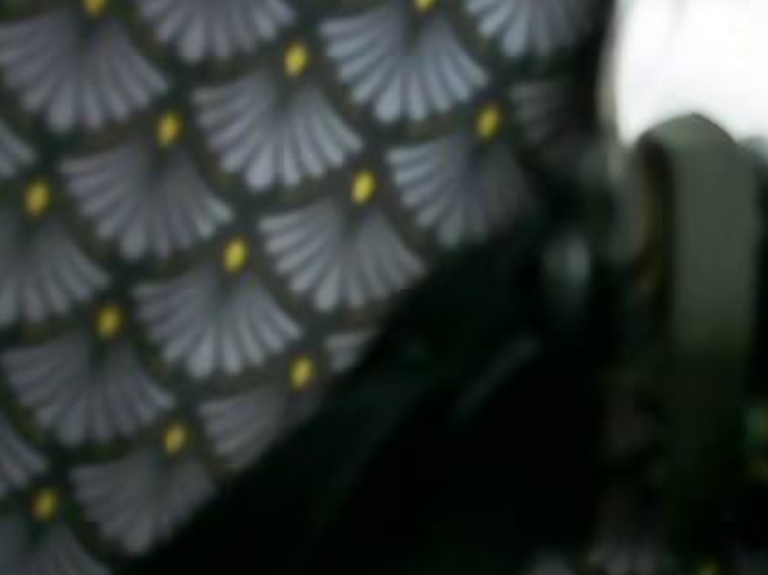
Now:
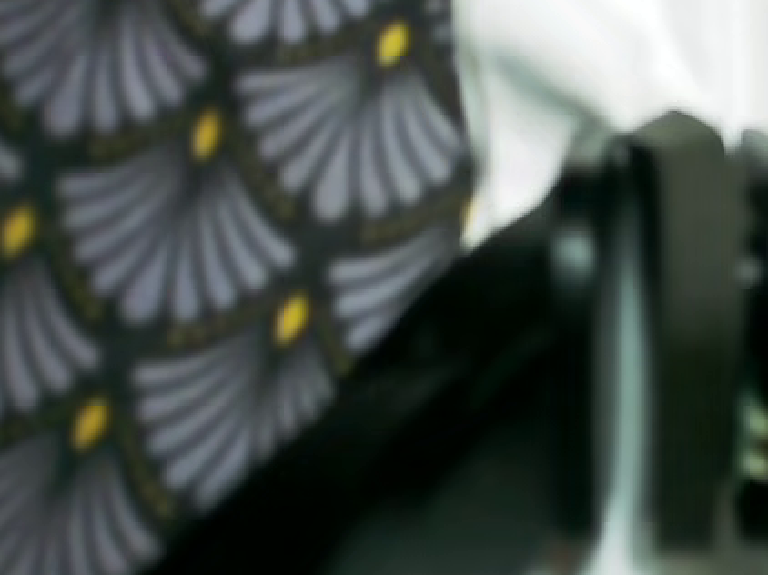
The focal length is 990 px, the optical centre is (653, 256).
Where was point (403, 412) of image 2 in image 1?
on the gripper
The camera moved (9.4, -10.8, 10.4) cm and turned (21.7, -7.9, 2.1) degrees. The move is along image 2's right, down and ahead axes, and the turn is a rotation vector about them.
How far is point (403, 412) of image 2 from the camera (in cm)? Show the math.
In image 1: it moves with the camera, so can't triangulate
Depth ≈ 7.4 cm
